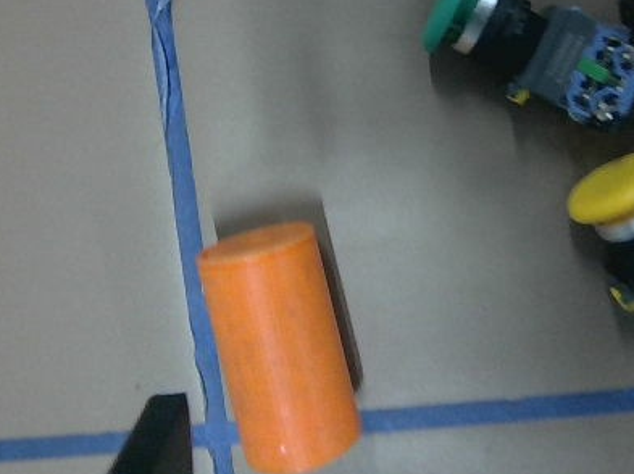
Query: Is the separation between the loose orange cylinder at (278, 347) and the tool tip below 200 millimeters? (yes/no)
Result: Yes.
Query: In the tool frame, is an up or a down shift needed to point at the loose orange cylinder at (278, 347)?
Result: Down.
